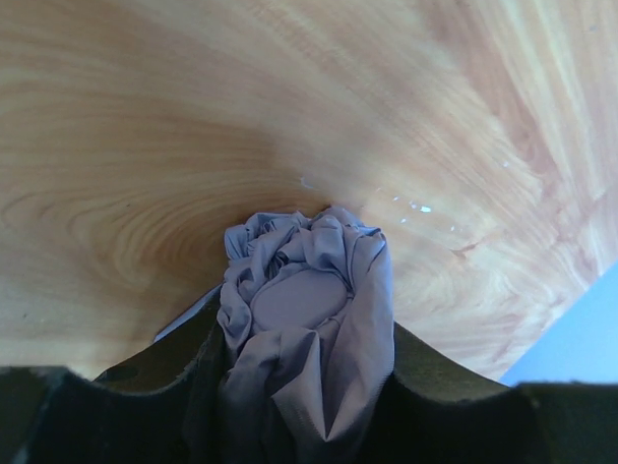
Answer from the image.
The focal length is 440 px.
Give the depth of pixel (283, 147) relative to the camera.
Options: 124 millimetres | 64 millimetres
124 millimetres
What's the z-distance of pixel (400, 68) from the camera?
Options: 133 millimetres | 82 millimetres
133 millimetres
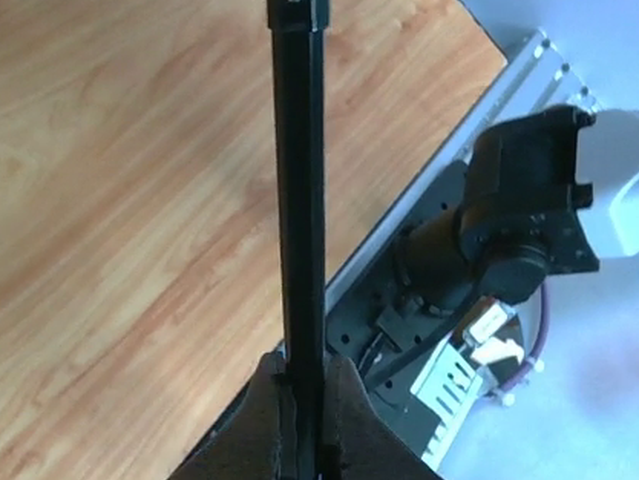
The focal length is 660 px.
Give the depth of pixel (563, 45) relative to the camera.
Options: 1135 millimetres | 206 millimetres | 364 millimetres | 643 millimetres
643 millimetres
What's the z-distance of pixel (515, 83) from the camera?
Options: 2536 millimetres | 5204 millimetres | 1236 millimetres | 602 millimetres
602 millimetres
